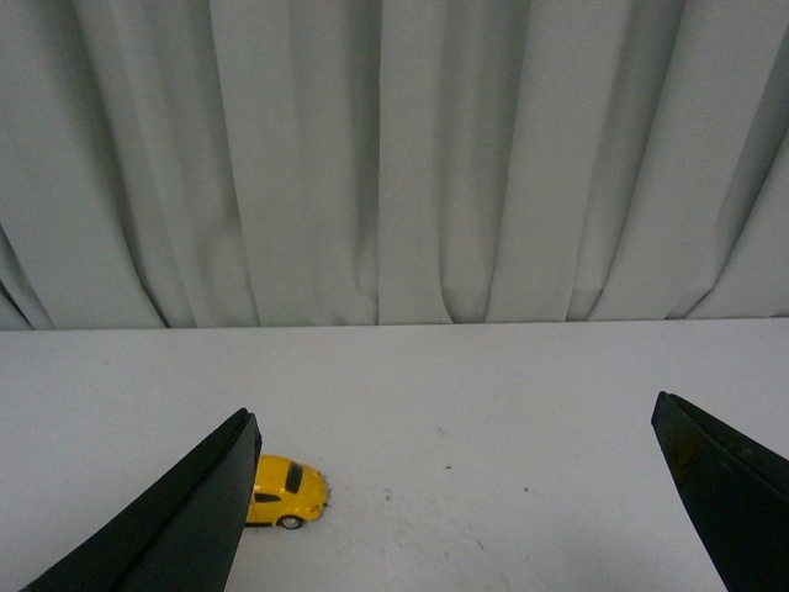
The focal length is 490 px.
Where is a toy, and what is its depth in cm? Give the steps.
Pixel: (286, 492)
Opposite edges: (283, 525), (297, 463)
Size in pixels = sqrt((297 - 283)**2 + (525 - 463)**2) = 64 px
True size ~ 4.6 cm
Distance from the camera = focal length * true size / size in pixels = 490 * 4.6 / 64 = 35.2 cm
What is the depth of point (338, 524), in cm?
36.9
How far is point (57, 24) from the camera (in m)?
0.40
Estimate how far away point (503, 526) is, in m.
0.37
